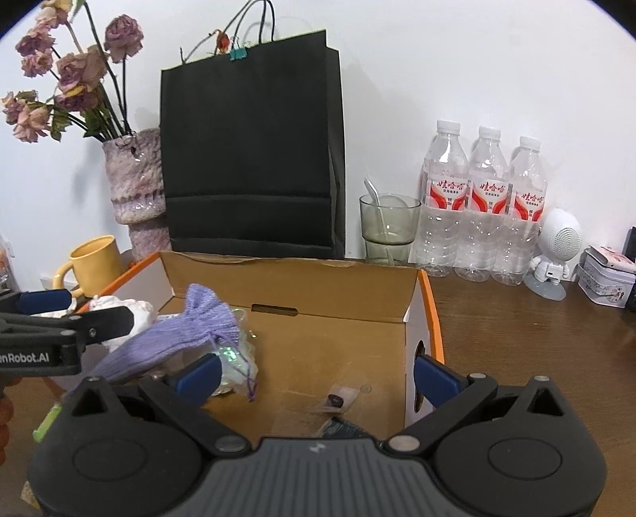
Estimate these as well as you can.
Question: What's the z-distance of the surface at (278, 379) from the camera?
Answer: ~26.3 cm

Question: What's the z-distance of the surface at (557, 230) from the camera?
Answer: ~31.8 cm

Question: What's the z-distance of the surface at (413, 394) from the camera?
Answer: ~21.2 cm

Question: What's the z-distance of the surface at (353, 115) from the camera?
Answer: ~37.7 cm

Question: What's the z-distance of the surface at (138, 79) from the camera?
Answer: ~39.2 cm

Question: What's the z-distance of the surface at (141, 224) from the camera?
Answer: ~42.7 cm

